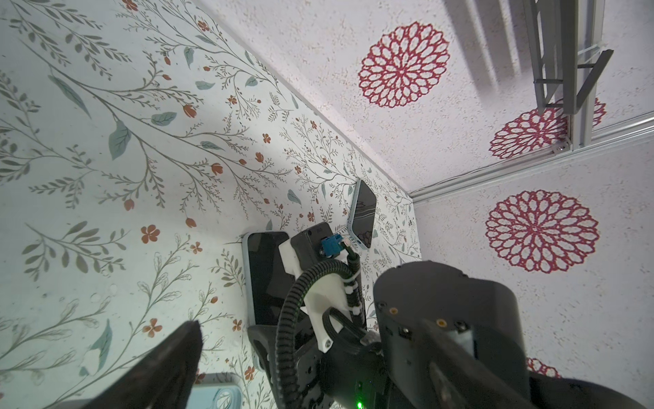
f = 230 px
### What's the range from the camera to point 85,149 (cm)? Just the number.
20.6

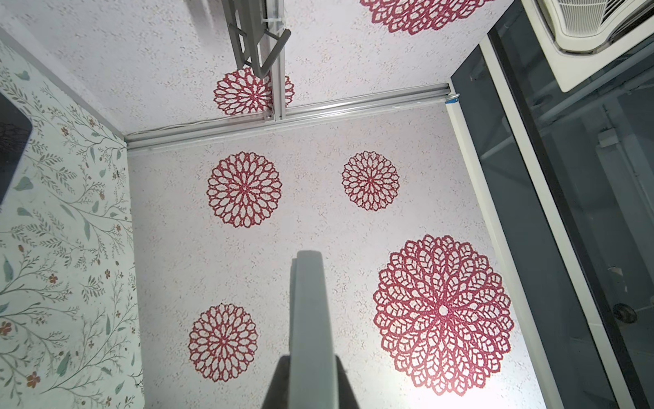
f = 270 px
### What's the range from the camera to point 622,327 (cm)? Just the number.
177.8

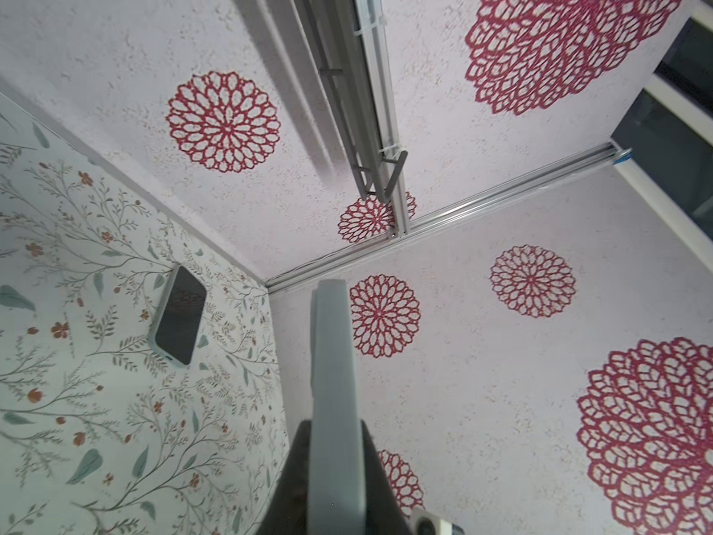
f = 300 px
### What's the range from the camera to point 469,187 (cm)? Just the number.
78.8

